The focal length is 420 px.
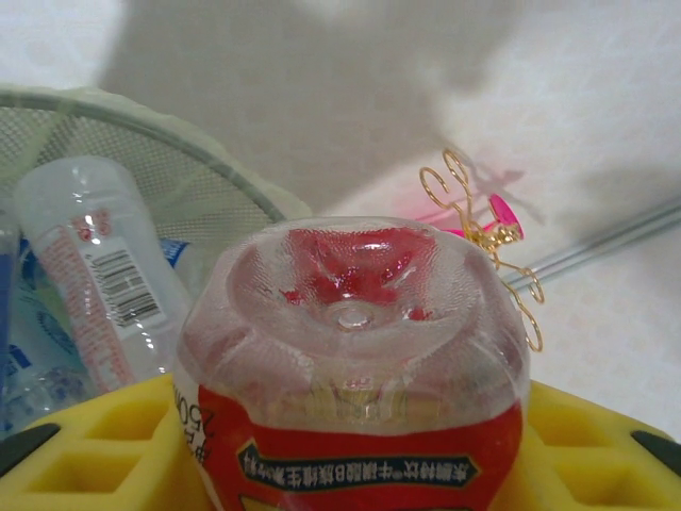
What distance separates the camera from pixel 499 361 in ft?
0.218

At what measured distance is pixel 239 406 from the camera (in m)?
0.059

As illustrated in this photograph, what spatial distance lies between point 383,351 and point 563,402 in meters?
0.034

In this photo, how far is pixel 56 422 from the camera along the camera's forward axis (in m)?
0.066

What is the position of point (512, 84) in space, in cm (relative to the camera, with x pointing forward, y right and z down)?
(45.5, 19.0, -18.6)

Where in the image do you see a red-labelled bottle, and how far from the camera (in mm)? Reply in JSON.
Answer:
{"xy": [351, 341], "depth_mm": 69}

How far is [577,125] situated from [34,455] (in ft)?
1.970

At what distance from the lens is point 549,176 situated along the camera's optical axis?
59.6cm

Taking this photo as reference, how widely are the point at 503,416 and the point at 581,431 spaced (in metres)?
0.018

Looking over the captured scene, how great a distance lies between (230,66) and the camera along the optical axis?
0.409m

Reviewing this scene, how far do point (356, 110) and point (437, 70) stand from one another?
0.310 ft

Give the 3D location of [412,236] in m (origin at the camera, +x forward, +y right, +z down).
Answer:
(0.097, 0.017, -0.004)

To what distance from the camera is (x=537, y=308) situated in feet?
2.702

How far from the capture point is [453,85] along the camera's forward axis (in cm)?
45.0

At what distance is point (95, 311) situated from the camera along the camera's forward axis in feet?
0.607

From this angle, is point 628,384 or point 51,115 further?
point 628,384

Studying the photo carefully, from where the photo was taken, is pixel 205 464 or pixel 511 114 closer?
pixel 205 464

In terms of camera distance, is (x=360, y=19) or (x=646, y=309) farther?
(x=646, y=309)
